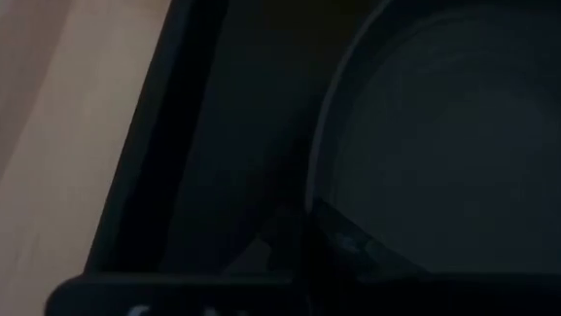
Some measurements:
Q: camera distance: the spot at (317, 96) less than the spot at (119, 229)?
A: No
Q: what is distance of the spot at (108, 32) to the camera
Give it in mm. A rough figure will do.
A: 153 mm
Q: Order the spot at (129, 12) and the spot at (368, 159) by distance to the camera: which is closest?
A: The spot at (368, 159)
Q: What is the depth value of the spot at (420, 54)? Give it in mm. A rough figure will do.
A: 145 mm
